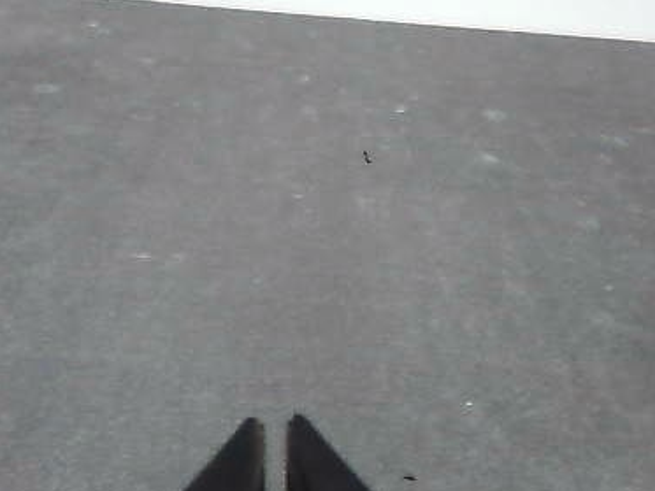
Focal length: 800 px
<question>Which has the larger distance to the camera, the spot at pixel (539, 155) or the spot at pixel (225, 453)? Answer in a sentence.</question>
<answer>The spot at pixel (539, 155), it's more distant.</answer>
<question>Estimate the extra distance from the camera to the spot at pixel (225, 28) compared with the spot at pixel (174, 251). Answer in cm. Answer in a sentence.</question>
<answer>The gap is 29.0 centimetres.</answer>
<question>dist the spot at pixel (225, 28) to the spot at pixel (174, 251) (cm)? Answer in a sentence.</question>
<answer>My estimate is 34.4 centimetres.</answer>
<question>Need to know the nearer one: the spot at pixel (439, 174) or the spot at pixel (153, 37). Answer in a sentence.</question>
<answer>It's the spot at pixel (439, 174).</answer>
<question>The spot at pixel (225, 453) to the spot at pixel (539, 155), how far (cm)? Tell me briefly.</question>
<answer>About 43.7 centimetres, straight-line.</answer>
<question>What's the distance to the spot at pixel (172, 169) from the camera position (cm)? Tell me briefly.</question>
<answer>44.3 centimetres.</answer>
